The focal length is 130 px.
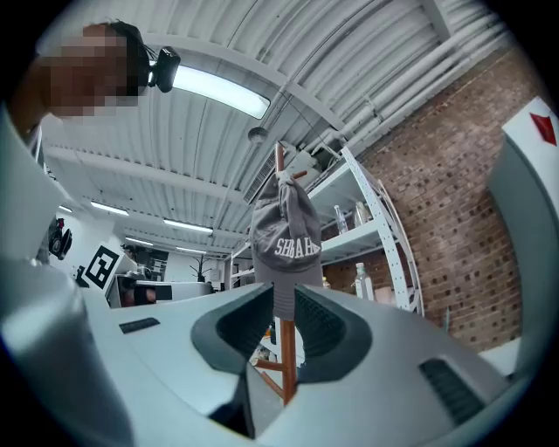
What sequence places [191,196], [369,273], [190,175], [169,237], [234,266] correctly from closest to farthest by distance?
1. [369,273]
2. [190,175]
3. [191,196]
4. [234,266]
5. [169,237]

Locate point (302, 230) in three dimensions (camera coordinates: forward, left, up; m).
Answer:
(0.181, -0.031, -0.014)

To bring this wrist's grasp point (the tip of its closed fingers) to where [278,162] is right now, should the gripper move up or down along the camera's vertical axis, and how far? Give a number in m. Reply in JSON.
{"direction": "up", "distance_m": 0.261}

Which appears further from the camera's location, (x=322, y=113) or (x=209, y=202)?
(x=209, y=202)

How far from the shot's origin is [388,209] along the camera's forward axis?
96.3cm

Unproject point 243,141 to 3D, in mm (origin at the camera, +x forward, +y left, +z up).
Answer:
(1590, 497, 1063)

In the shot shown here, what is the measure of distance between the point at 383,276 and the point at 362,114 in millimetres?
1513

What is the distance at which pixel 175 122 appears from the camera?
45.60 inches

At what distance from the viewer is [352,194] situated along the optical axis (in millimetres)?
1037

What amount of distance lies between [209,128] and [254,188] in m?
1.06

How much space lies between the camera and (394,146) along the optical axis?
39.51 inches

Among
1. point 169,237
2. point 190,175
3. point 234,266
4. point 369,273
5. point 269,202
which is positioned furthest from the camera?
point 169,237

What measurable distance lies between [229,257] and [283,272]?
6.27 meters

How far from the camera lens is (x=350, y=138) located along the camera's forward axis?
1304 mm

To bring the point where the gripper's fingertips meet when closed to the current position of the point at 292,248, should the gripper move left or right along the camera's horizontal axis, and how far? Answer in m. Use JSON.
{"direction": "right", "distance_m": 0.024}

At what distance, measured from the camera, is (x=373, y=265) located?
3.414ft

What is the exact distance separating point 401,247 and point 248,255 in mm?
2517

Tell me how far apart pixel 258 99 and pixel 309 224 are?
1.21 m

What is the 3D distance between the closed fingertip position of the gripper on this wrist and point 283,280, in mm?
94

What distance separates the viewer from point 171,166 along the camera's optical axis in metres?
1.76

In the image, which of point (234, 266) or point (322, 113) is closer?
point (322, 113)

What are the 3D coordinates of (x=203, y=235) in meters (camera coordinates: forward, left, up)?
(4.365, 2.789, -0.528)

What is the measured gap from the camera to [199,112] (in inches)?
44.55

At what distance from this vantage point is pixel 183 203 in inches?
107.11

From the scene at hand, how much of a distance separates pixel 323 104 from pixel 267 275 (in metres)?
1.62

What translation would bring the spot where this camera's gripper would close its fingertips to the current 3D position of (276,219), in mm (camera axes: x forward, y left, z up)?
(131, 0, 55)

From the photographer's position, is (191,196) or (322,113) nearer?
(322,113)
